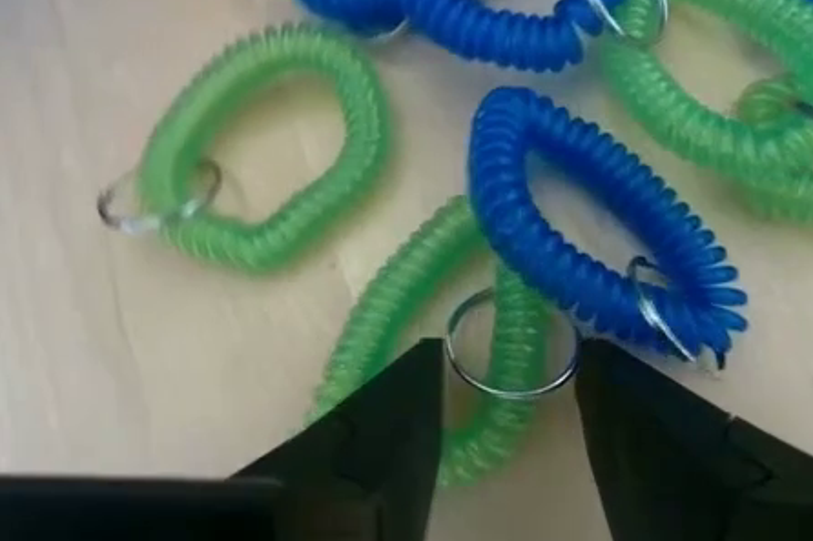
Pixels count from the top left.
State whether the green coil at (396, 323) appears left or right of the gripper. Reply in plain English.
Going by the photo, left.
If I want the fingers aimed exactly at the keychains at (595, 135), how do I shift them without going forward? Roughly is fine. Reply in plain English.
1 centimeter to the right and 4 centimeters up.
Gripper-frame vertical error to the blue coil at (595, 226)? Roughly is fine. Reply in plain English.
Nudge it 3 centimeters up.
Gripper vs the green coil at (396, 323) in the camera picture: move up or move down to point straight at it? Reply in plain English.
Shift up, then it points at the green coil at (396, 323).
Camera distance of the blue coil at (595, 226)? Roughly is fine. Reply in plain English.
The depth is 9 centimeters.
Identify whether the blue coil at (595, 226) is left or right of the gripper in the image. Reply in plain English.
Right.
